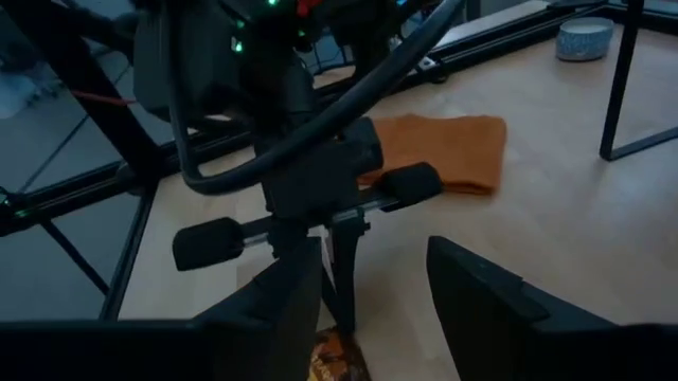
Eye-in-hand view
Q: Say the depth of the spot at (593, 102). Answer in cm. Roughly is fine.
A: 39 cm, roughly.
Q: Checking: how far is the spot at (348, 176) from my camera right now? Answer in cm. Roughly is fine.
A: 19 cm or so.
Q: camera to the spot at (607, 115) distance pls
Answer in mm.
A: Depth: 295 mm.
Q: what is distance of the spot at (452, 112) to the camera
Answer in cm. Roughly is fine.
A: About 44 cm.
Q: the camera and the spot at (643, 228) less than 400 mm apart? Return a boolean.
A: True
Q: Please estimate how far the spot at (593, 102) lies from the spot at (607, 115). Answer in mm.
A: That's roughly 113 mm.
